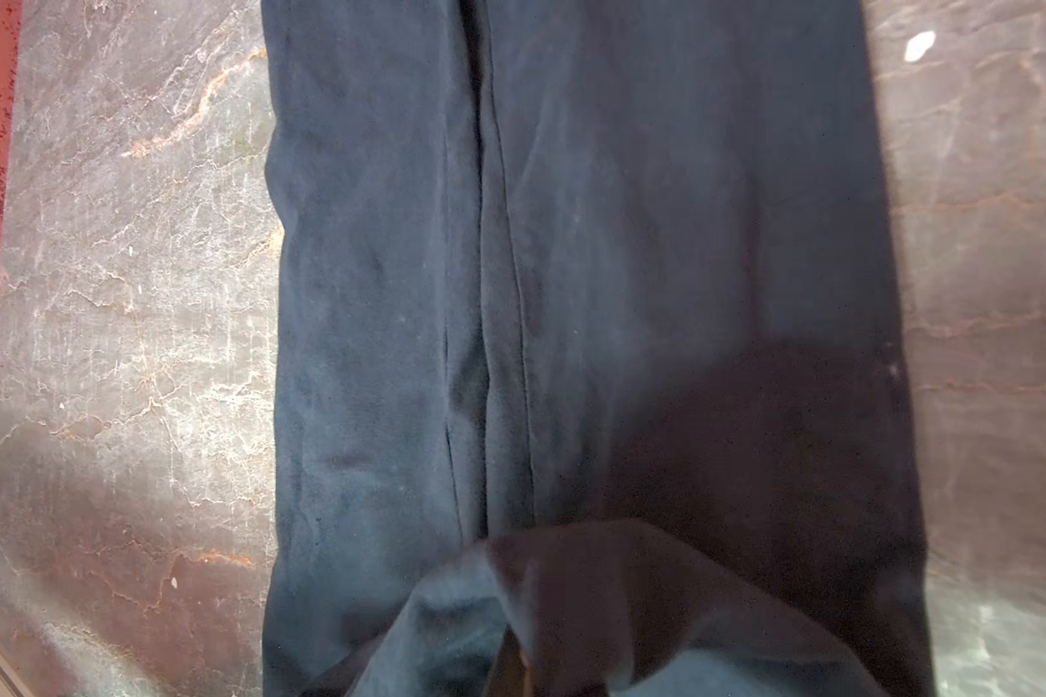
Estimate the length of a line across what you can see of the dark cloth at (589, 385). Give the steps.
Actual size: about 26.2 cm
Edge pixels: (276, 386), (906, 385)
Size in pixels = sqrt((906 - 276)^2 + (386 - 385)^2) = 630 px
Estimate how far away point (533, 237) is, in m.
0.155
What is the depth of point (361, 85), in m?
0.200
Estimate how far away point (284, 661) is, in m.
0.219
